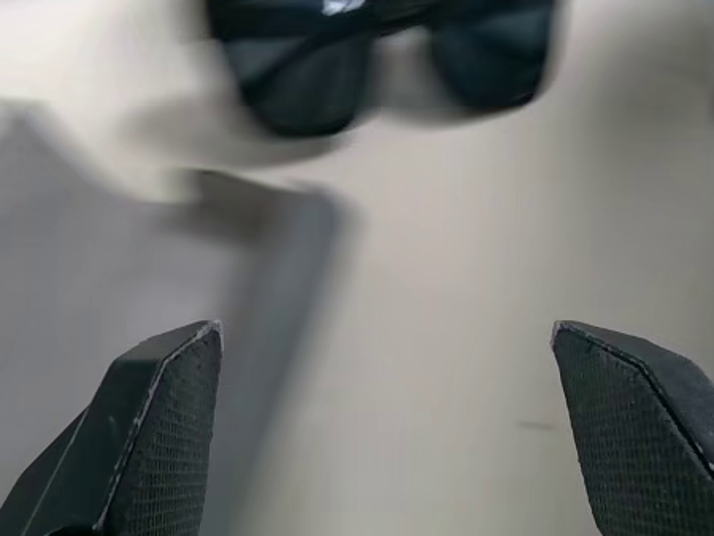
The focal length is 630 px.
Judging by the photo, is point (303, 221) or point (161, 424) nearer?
point (161, 424)

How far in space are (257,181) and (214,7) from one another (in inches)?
2.44

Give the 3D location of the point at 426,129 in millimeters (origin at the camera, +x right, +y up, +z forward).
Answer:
(26, 53, 243)

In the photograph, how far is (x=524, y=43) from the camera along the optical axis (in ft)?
0.785

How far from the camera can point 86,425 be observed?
6.7cm

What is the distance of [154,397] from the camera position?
7.1 cm

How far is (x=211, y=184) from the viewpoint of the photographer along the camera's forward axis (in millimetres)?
226

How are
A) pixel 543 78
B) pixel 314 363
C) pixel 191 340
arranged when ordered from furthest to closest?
pixel 543 78, pixel 314 363, pixel 191 340

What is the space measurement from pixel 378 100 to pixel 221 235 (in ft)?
0.287

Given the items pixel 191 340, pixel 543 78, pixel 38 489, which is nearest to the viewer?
pixel 38 489

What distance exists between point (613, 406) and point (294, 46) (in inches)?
7.05

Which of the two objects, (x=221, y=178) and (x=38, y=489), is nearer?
(x=38, y=489)

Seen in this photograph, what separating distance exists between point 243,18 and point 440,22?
74 mm

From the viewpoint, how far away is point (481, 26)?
23.5 cm

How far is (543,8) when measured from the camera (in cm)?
23.5

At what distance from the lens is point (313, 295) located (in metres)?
0.199

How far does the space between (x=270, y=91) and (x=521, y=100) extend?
0.099 meters

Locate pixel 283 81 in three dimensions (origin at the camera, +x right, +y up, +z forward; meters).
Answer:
(-0.027, 0.068, 0.227)

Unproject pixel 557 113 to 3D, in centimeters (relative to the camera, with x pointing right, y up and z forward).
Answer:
(7.8, 6.0, 24.7)

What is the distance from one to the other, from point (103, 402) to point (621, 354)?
6.5cm

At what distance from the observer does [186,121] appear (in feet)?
0.802

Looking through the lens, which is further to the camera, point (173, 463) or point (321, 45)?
point (321, 45)

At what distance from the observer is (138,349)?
83mm
